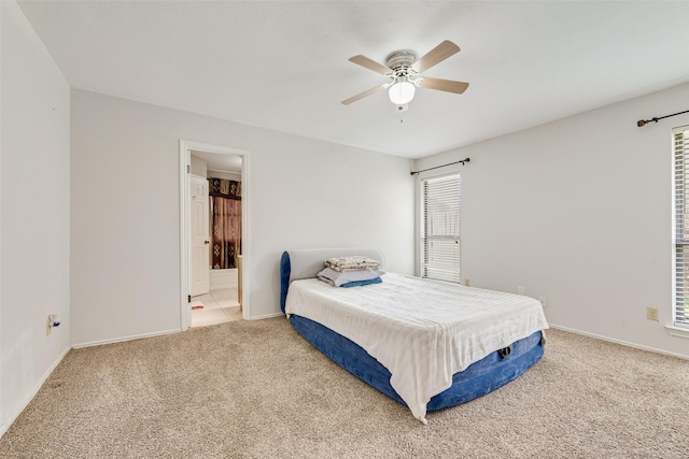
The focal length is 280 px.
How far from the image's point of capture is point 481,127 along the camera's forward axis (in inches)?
137

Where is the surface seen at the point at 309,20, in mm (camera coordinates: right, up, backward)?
(-215, 1286, -1737)

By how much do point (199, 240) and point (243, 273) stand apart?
2.00 m

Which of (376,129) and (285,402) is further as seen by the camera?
(376,129)

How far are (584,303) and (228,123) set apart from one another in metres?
4.44

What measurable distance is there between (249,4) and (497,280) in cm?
395

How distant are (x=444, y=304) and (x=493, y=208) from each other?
7.37 feet

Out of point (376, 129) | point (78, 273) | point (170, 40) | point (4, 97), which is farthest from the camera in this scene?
point (376, 129)

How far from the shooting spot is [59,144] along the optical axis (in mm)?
2346

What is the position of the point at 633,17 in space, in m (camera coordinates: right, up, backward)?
(1.74, 1.28, -1.70)

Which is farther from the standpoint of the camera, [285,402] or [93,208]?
[93,208]

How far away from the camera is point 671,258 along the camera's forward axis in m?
2.51

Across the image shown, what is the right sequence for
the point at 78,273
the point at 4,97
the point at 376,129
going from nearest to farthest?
the point at 4,97 → the point at 78,273 → the point at 376,129

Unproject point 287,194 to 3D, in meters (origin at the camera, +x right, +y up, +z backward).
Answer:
(-0.75, 0.47, -3.73)

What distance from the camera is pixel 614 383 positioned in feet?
6.64

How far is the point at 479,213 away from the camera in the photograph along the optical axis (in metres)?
4.03

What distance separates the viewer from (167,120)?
2988mm

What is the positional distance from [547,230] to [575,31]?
7.13ft

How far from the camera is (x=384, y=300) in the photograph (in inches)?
96.9

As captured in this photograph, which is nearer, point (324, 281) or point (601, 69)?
point (601, 69)

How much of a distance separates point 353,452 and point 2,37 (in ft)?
9.51

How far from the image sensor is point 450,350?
1.68 meters

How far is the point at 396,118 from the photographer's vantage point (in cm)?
325
